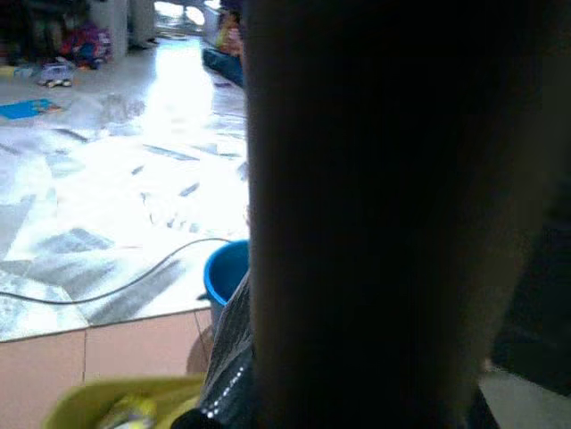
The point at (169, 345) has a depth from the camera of 0.958 metres.
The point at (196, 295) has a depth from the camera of 1.104 metres.
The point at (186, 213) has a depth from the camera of 1.429 metres.
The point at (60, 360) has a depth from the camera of 0.878 metres.
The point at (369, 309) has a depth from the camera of 0.062 metres.
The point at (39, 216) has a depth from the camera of 1.276 metres.
